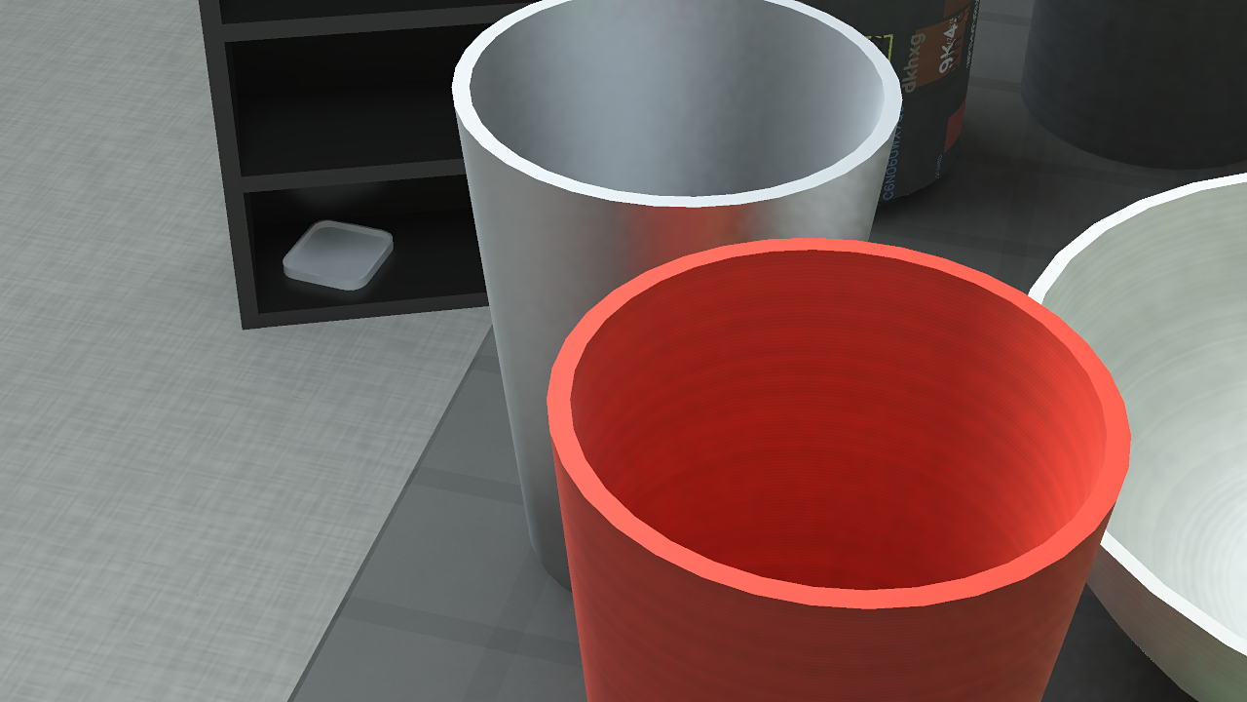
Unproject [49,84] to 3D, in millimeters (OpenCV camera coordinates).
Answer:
(-678, -315, 2256)

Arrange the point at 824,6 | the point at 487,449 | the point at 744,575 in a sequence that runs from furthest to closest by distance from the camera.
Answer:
the point at 824,6 > the point at 487,449 > the point at 744,575

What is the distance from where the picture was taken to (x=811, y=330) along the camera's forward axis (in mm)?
281

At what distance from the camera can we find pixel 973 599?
219mm

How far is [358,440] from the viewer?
1.75m

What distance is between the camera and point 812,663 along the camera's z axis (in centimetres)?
22.4

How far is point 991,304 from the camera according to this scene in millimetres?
267

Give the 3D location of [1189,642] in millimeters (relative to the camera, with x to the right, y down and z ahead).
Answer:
(90, 46, 305)

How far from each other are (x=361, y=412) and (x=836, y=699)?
1579 mm

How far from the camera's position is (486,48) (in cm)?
34.1

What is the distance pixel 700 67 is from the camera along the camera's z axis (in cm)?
36.7

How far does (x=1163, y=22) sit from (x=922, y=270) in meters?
0.24

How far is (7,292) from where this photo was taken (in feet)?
6.32

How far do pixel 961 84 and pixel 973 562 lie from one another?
0.22 meters

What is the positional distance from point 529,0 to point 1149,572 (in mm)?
1471

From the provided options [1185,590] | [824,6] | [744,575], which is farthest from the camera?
[824,6]

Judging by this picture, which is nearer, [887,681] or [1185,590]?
[887,681]

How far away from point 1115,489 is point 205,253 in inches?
71.86

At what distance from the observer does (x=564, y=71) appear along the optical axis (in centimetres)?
36.1

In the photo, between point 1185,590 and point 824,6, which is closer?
point 1185,590

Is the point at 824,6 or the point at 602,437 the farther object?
the point at 824,6

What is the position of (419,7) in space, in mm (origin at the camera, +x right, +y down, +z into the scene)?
(-183, -308, 1713)

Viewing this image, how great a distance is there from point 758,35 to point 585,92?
0.113 feet
